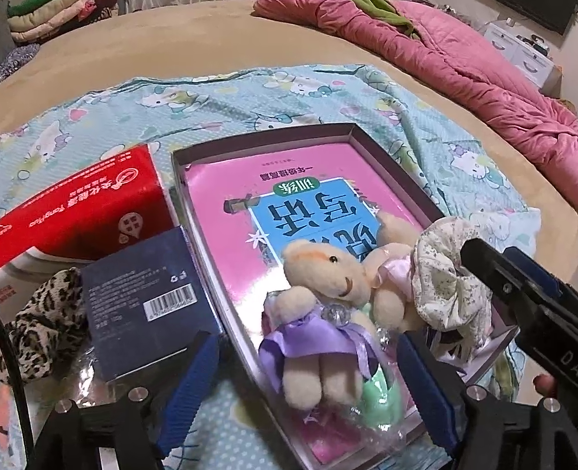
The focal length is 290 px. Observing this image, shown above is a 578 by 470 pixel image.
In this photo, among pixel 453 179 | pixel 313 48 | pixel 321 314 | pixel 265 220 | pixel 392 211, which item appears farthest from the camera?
pixel 313 48

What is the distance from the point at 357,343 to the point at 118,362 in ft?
0.402

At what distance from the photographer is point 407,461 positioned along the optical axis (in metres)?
0.139

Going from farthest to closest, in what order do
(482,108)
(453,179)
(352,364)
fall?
(482,108) > (453,179) > (352,364)

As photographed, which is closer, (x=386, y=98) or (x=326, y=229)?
(x=326, y=229)

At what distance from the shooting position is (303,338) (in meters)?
0.128

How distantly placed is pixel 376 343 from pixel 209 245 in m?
0.158

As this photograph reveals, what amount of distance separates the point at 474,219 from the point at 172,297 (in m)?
0.323

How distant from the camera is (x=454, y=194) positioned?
1.066 ft

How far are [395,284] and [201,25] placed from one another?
980mm

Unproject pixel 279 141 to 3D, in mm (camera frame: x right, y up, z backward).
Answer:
(-11, 106, -314)

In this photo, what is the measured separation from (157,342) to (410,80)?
0.767 m

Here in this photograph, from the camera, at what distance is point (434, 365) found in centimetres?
8.2

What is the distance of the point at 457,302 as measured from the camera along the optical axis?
16.4cm

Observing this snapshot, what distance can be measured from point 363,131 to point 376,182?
70 millimetres

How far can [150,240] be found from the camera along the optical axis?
159 millimetres

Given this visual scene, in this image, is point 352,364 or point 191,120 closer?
point 352,364

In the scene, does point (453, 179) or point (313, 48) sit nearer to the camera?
point (453, 179)

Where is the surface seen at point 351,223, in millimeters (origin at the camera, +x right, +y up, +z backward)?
(59, 11, -270)

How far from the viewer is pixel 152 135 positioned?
13.01 inches

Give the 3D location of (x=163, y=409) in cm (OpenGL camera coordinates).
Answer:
(-3.7, -4.9, -6.5)

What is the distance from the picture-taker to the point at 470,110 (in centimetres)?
57.2

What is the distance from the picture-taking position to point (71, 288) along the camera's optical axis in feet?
0.437
